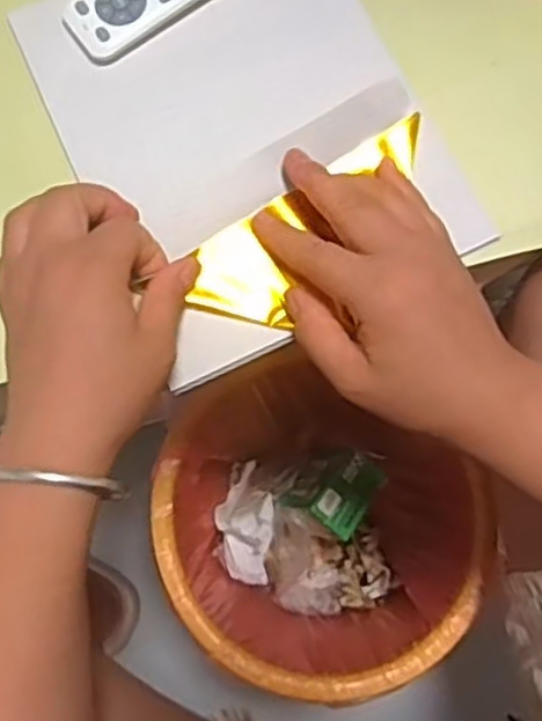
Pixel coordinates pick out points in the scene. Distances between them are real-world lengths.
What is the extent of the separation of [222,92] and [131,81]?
0.052 metres

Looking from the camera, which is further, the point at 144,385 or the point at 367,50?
the point at 367,50

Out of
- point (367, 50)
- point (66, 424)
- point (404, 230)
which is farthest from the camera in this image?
point (367, 50)

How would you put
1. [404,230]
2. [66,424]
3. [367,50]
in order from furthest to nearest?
[367,50], [404,230], [66,424]

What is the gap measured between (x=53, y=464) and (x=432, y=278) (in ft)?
0.608

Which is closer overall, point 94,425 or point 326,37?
point 94,425

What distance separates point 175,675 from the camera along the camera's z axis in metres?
0.887

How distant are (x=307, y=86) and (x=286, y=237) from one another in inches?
3.95

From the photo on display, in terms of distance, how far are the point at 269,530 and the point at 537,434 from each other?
16.15 inches

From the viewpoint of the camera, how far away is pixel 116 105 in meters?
0.436

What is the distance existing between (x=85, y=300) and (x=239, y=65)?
0.591 ft

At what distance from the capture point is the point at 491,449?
37.6 cm

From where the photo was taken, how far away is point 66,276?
354mm

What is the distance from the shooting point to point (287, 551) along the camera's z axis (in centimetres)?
74.2

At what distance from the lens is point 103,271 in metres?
0.358

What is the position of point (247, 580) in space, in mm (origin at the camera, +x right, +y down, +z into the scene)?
(-21, 180, 709)

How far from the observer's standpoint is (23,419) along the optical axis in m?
0.356

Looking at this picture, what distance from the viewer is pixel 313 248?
15.30 inches

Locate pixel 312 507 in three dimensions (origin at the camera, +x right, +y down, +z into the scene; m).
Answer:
(0.032, 0.113, 0.665)

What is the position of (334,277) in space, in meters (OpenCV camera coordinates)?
(0.029, -0.040, 0.375)

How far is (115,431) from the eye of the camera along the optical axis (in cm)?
35.5

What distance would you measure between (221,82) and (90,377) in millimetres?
195

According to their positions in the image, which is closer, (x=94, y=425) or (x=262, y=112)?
(x=94, y=425)
